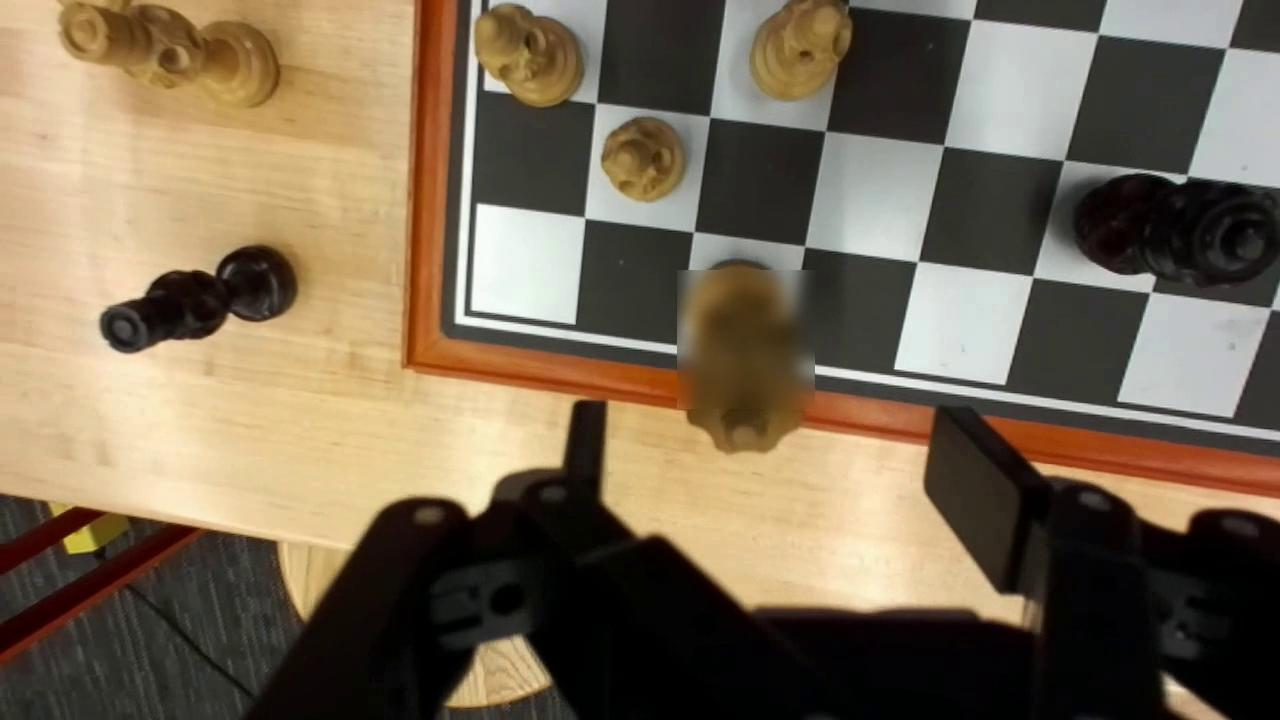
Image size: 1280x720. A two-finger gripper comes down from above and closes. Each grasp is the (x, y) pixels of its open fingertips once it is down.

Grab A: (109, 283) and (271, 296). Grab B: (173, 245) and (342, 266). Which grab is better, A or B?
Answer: A

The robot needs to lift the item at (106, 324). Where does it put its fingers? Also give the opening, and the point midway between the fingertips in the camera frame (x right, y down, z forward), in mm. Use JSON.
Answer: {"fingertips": [[185, 241], [200, 363]], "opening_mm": 44, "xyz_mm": [-159, -20, 259]}

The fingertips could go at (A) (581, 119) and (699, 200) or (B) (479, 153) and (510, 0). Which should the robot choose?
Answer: A

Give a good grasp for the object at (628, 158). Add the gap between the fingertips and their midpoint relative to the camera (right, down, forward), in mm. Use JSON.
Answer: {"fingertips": [[641, 231], [642, 82]], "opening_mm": 44, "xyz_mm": [0, -62, 223]}

